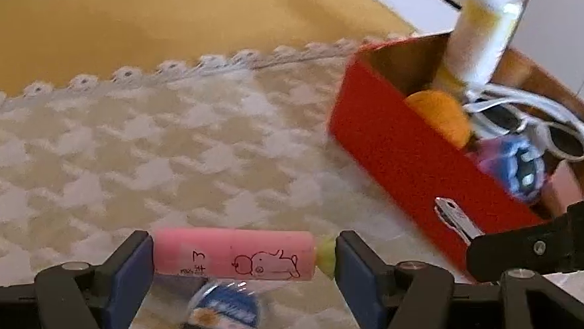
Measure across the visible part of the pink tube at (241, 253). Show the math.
Physical span ≈ 1.6 cm
Opposite edges: (240, 280), (242, 229)
Span in the image = √((242 − 240)² + (280 − 229)²) = 51 px
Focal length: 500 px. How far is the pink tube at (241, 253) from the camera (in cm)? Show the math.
Distance from the camera = focal length × physical span ÷ span in the image = 500 × 1.6 ÷ 51 = 15.7 cm
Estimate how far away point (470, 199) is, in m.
0.258
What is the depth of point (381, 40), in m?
0.487
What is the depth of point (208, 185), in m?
0.298
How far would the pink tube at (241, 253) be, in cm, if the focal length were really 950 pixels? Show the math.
Distance from the camera = focal length × physical span ÷ span in the image = 950 × 1.6 ÷ 51 = 29.8 cm
